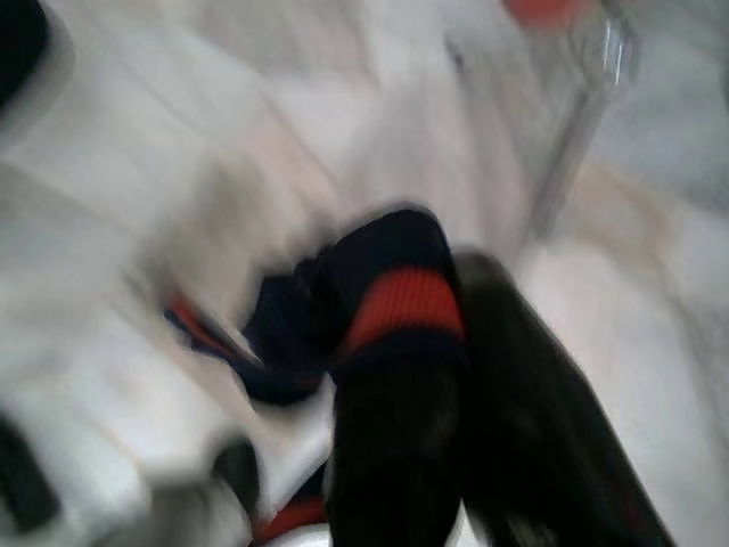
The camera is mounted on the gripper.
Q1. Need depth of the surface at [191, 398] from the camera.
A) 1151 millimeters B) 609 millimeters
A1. B)

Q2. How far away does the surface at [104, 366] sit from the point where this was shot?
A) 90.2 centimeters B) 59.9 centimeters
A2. B)

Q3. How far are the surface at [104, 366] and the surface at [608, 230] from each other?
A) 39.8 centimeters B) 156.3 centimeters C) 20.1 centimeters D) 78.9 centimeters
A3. D)

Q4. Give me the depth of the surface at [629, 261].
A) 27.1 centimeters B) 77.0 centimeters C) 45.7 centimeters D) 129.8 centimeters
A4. B)

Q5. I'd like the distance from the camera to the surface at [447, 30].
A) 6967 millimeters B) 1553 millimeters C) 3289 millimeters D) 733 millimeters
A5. D)

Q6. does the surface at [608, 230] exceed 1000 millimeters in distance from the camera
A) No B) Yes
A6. A)

